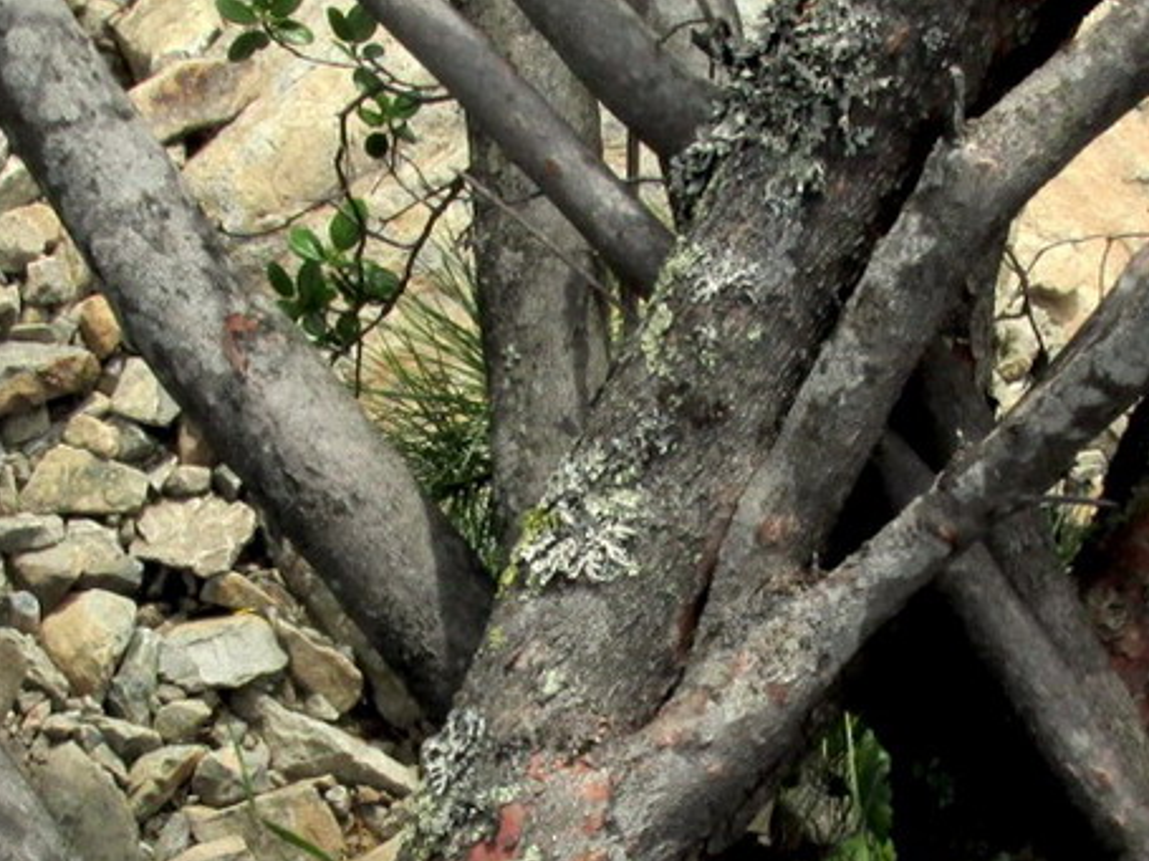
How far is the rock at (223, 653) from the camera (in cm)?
313.9
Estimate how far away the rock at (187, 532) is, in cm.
325.8
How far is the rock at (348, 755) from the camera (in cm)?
307.8
